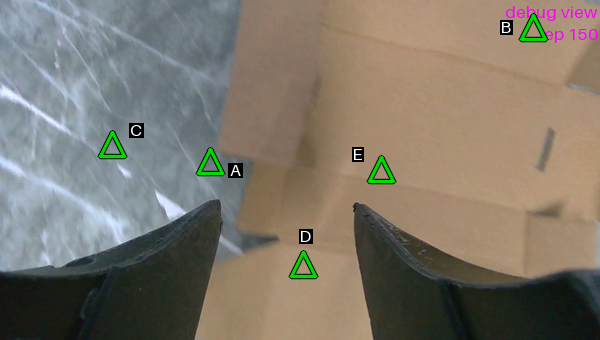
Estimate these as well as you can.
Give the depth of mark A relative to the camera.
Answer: It's roughly 7.9 in from the lens.
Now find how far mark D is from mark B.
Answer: 8.9 in
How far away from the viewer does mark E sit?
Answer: I'd estimate 8.3 in.
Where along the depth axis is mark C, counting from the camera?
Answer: That's 7.7 in.
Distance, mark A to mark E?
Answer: That's roughly 4.6 in.
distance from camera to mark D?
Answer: About 8.5 in from the camera.
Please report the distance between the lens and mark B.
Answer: Roughly 8.1 in from the viewpoint.
